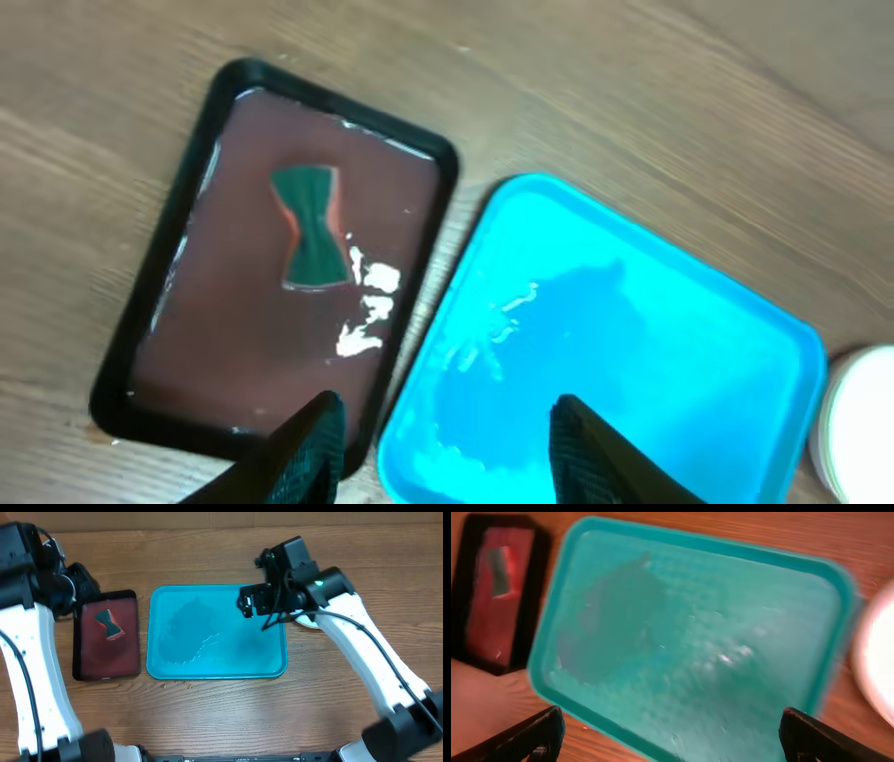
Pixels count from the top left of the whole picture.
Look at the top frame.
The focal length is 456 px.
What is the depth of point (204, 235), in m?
0.34
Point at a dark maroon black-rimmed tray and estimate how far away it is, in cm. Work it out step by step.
Location: (210, 336)
Opposite edges: (217, 456), (357, 102)
Size in the image = √((357 - 217)² + (456 - 102)²) = 381 px
Physical size ≈ 29.2 cm
Depth = focal length · physical size / size in the image = 456 · 29.2 / 381 = 34.9 cm
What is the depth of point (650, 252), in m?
0.43
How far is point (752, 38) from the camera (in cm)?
46.0
